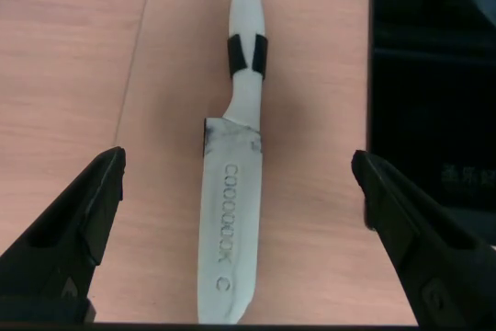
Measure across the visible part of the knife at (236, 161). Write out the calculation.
Real size: about 3.8 cm
Edge pixels: (204, 160), (260, 163)
Apparent size = sqrt((260 - 204)^2 + (163 - 160)^2) = 56 px
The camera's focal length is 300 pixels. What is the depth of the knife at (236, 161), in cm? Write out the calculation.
Depth = focal length * real size / apparent size = 300 * 3.8 / 56 = 20.4 cm
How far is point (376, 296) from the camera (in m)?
0.188
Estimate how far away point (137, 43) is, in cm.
24.1
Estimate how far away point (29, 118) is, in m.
0.232
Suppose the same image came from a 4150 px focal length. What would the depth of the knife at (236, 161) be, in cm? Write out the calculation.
Depth = focal length * real size / apparent size = 4150 * 3.8 / 56 = 281.6 cm
